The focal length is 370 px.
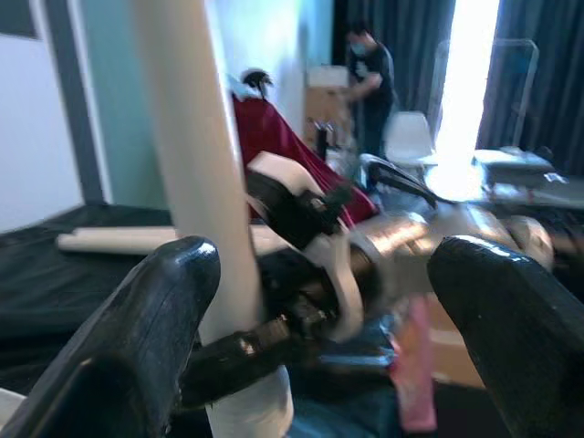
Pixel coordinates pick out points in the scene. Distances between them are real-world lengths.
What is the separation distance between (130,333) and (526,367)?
0.228 ft

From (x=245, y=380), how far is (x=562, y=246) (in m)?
0.231

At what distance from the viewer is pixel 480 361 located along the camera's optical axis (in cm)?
8.0

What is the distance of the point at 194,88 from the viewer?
139mm

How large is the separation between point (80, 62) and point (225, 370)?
1.005 metres

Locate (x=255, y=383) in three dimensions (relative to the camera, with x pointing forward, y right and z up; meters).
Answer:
(0.170, -0.020, -0.076)

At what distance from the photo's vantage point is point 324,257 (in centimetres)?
18.8

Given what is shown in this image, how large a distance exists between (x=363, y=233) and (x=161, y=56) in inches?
5.38

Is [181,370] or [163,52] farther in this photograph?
[163,52]

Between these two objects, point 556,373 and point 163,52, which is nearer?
point 556,373

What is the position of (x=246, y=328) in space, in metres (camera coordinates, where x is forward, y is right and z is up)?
(0.172, -0.024, -0.052)

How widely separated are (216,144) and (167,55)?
0.124 ft

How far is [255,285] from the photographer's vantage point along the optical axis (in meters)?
0.178

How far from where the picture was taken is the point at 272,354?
16.7 cm

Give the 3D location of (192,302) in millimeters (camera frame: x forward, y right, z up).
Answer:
(79, -23, -18)

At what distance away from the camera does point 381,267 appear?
0.204 m

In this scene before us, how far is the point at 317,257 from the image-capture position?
19.1cm

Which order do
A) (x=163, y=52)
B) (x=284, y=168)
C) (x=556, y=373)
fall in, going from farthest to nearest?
(x=284, y=168)
(x=163, y=52)
(x=556, y=373)

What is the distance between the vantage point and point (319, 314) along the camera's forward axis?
18.1 centimetres

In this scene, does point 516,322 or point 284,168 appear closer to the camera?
point 516,322

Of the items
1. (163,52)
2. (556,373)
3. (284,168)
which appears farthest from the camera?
(284,168)

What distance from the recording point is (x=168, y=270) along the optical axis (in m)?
0.075

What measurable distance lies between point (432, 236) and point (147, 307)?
191 millimetres
